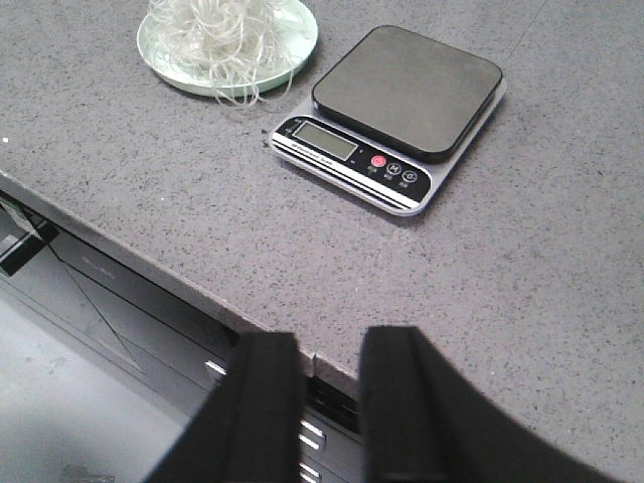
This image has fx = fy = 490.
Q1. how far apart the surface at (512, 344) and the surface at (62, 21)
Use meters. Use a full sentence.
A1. From the surface at (512, 344) to the surface at (62, 21) it is 0.56 meters.

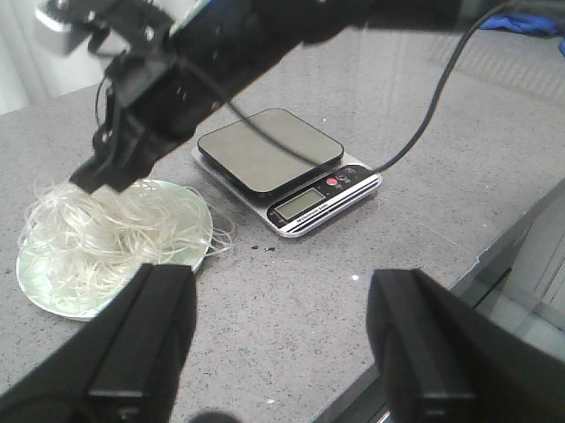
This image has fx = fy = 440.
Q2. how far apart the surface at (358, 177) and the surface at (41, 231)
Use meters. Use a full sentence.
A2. From the surface at (358, 177) to the surface at (41, 231) it is 0.32 meters.

